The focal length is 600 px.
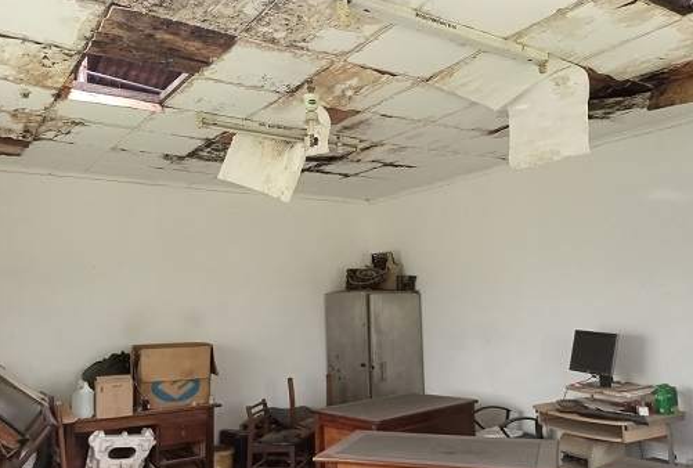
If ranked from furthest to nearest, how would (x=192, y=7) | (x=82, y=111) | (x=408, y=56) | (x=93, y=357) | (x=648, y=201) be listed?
(x=93, y=357) → (x=648, y=201) → (x=82, y=111) → (x=408, y=56) → (x=192, y=7)

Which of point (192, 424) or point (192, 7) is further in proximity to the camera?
point (192, 424)

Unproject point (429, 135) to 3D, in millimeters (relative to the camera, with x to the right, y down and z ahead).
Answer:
(592, -706, 4311)

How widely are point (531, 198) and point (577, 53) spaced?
7.76 feet

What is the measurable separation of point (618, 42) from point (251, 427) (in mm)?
3905

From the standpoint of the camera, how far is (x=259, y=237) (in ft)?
20.3

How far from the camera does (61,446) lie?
13.7 ft

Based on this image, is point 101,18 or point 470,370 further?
point 470,370

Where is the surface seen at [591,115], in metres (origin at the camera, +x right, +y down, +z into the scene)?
(1.61, -0.78, 3.99)

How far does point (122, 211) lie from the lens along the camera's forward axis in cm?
543

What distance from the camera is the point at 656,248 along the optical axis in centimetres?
425

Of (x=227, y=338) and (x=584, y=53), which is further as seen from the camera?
(x=227, y=338)

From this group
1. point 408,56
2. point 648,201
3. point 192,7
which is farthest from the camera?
point 648,201

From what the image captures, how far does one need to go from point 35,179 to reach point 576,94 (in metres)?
4.28

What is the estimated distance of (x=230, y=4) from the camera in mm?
2344

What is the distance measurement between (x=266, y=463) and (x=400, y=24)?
14.0ft

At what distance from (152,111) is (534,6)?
2267 mm

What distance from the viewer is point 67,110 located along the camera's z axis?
11.7 feet

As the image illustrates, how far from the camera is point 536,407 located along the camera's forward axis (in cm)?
426

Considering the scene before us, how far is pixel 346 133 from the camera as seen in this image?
422 cm

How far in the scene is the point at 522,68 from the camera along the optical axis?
9.76ft

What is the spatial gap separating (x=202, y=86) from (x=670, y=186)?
3.19m

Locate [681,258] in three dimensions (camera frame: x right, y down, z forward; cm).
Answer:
(227, 16, 411)
